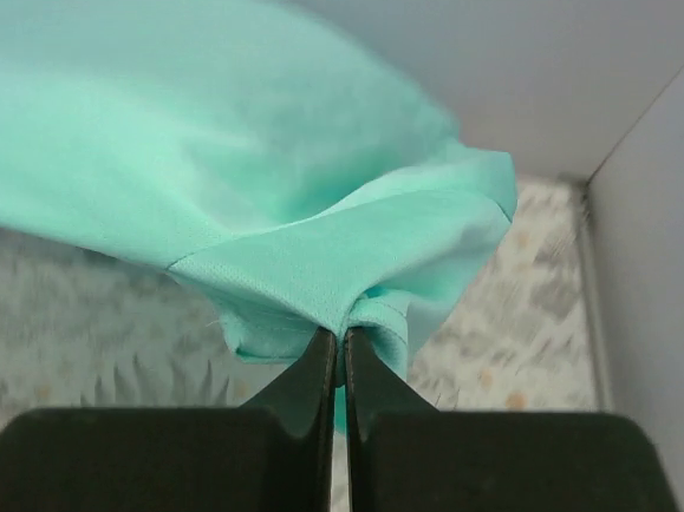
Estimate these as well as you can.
point (639, 56) z distance from camera:
48.1 cm
point (352, 363) or point (681, 446) farther away:
point (681, 446)
estimated depth of point (69, 337):
48.8 cm
lens-to-point (506, 358) distance:
52.6 cm
Distance (point (675, 211), point (506, 358)):
22.8 cm
depth to point (675, 211):
46.2 cm
point (518, 39) depth estimate:
48.7 cm
point (681, 446) / point (69, 337) distance:
60.7 cm
